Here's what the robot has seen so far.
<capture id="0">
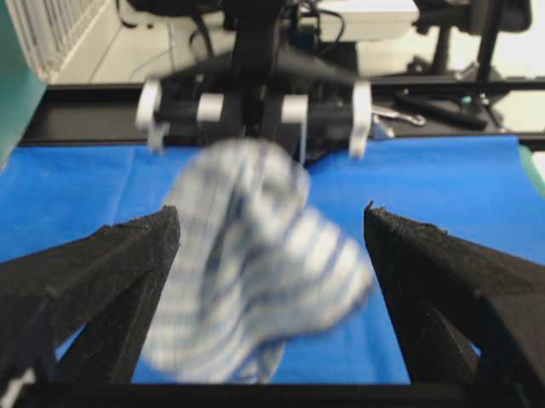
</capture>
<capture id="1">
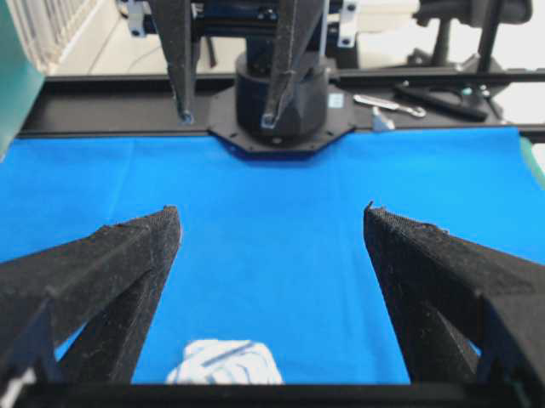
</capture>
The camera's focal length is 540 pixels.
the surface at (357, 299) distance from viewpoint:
51.4 cm
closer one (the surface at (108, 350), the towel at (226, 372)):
the surface at (108, 350)
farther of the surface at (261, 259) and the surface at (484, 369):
the surface at (261, 259)
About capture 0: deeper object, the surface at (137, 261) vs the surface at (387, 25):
the surface at (387, 25)
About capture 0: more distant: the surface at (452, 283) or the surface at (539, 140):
the surface at (539, 140)
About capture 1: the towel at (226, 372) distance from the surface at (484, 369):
32.6 cm
